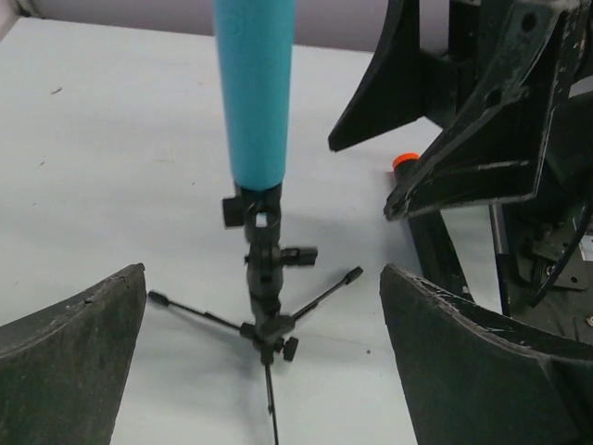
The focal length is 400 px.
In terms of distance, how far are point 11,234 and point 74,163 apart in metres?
0.108

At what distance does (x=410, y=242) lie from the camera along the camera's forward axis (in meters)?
0.447

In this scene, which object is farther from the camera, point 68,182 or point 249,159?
point 68,182

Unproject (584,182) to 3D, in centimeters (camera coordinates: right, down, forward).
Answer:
(25.1, -3.5, 36.5)

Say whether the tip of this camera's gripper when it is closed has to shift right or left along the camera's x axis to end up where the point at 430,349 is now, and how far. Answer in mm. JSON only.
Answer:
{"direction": "right", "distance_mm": 47}

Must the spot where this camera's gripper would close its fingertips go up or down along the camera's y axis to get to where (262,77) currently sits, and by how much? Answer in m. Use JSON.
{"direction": "up", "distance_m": 0.081}

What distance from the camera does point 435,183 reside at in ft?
0.748

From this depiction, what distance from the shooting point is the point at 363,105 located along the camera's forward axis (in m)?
0.293

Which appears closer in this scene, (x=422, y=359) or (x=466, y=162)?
(x=422, y=359)

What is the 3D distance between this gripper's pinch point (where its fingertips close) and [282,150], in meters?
0.083

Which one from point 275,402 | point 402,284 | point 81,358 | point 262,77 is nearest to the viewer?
point 81,358

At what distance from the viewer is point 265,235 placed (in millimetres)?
208

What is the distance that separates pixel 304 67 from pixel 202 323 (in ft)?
1.281

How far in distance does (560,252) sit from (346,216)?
222mm

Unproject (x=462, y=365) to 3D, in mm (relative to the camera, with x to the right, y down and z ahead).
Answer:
(36, 31, 89)

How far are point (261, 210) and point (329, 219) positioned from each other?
0.243m

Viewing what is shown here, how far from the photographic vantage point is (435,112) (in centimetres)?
29.8

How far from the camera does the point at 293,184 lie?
474mm

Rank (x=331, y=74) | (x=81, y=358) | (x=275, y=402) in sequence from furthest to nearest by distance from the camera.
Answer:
(x=331, y=74), (x=275, y=402), (x=81, y=358)

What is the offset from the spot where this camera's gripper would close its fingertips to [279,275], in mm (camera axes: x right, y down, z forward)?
(3, 10, 67)

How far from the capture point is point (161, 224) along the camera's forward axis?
1.425 feet

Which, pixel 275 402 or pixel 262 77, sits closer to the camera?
pixel 262 77

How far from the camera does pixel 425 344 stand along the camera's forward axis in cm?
10.8

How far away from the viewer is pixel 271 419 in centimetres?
34.7

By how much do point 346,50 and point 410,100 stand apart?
409 mm

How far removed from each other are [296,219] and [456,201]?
0.772 feet

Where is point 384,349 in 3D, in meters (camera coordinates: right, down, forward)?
(0.084, 0.120, 0.386)
